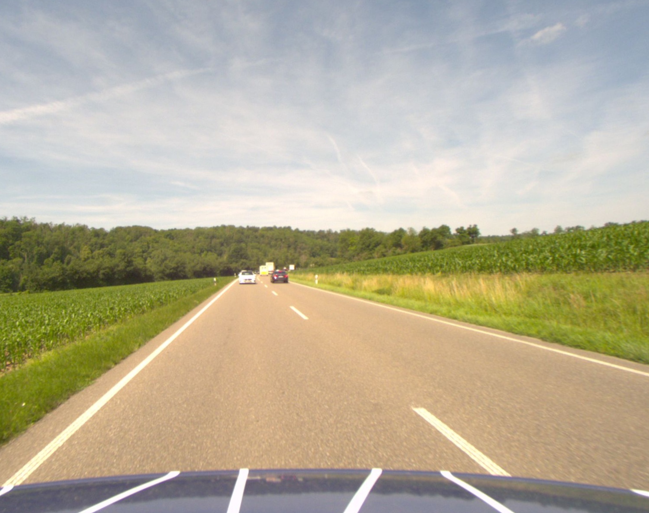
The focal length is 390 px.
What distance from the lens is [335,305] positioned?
702 inches

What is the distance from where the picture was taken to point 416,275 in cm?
2667

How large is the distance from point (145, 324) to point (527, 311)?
11095 mm

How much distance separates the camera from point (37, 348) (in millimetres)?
9308

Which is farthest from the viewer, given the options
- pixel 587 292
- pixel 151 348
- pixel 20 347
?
pixel 587 292

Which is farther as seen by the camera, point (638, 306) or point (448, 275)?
point (448, 275)

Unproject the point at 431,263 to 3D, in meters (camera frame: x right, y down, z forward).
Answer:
(6.56, 0.53, 27.70)

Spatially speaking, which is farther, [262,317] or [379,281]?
[379,281]

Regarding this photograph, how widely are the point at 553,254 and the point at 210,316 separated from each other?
15372mm

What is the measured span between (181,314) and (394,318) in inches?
288

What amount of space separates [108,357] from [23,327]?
8826 millimetres

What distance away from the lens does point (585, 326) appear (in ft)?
35.2

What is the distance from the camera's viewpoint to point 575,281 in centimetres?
1386

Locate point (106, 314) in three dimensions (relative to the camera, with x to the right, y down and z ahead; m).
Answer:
(-9.95, 2.62, 16.14)

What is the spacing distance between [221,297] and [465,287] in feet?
42.0

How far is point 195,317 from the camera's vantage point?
13.2 m

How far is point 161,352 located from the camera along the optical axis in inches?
298

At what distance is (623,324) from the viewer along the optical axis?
10.2 m

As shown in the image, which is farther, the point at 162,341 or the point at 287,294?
the point at 287,294

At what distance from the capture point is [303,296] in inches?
903

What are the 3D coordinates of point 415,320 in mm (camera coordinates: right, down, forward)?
(2581, 1973, 12786)

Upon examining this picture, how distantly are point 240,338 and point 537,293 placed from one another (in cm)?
952

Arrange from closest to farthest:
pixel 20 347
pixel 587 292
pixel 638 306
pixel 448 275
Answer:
pixel 20 347 → pixel 638 306 → pixel 587 292 → pixel 448 275
